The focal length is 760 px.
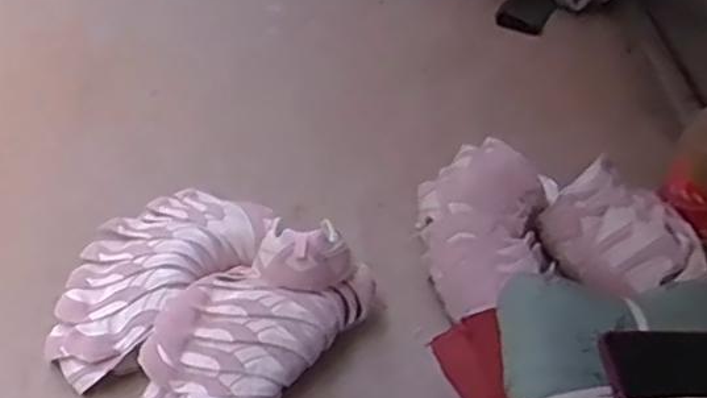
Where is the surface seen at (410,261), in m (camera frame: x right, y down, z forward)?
(0.094, 0.112, 1.372)

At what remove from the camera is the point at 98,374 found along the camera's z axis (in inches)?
40.04

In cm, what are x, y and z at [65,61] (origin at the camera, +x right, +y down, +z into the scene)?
(-67.5, -32.5, 170.2)

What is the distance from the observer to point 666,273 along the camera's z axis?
1.23 metres

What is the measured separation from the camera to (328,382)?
1112 mm

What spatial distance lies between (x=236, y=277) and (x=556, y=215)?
0.56 metres

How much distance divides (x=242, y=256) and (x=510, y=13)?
130.8 centimetres

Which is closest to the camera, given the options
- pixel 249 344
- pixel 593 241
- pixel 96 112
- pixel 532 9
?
pixel 249 344

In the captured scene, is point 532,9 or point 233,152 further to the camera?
point 532,9

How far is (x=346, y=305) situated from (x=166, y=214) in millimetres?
317

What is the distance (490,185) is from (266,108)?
0.63 meters

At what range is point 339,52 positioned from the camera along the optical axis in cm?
186.0

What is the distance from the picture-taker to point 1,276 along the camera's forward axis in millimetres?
1167

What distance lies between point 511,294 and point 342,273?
312mm

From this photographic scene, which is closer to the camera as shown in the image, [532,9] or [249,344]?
[249,344]

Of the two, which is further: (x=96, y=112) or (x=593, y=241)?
(x=96, y=112)

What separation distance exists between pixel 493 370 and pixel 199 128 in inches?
40.87

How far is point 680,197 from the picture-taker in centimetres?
131.4

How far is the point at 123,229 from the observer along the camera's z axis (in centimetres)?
114.0

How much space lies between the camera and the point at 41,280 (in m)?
1.17

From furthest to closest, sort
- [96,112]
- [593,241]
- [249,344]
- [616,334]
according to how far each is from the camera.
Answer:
1. [96,112]
2. [593,241]
3. [249,344]
4. [616,334]

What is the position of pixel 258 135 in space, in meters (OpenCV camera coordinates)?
(-0.212, -0.140, 1.662)

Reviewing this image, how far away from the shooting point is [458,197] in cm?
127.1
